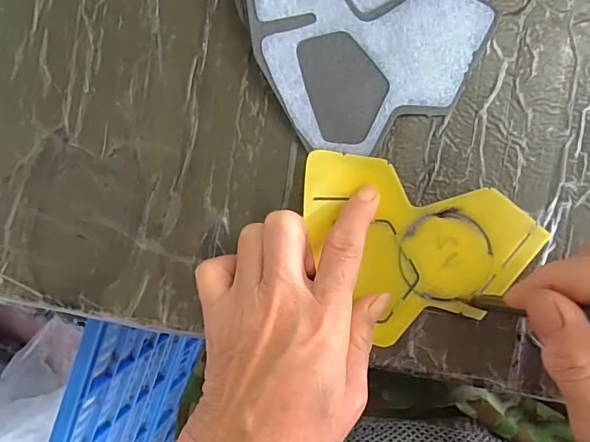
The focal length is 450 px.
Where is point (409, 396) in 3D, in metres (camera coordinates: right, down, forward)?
(0.074, 0.113, 0.285)

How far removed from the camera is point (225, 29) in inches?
10.10

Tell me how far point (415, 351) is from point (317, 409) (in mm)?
72

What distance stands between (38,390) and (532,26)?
812mm

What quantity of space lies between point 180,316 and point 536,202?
20.7 centimetres

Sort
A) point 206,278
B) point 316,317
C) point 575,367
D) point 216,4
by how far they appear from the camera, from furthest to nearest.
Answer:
point 216,4, point 206,278, point 316,317, point 575,367

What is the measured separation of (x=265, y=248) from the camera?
21.6cm

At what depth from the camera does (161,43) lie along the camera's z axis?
261mm

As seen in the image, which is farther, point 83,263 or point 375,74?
point 83,263

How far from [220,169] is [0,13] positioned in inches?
6.22

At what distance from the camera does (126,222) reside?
0.267 metres

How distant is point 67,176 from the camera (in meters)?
0.271

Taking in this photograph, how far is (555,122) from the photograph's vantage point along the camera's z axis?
0.231 m

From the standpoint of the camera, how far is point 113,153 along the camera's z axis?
0.267 m

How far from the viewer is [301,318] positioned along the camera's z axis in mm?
202

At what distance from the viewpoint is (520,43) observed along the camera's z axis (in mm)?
233

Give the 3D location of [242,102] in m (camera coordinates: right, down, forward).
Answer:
(-0.029, -0.066, 0.254)

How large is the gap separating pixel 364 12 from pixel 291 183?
98mm

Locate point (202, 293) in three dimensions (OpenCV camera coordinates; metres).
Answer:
(-0.046, 0.037, 0.230)

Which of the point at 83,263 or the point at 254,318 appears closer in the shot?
the point at 254,318

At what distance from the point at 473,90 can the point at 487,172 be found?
0.045m

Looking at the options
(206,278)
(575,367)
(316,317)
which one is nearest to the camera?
(575,367)

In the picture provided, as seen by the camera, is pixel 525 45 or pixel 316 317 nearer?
pixel 316 317
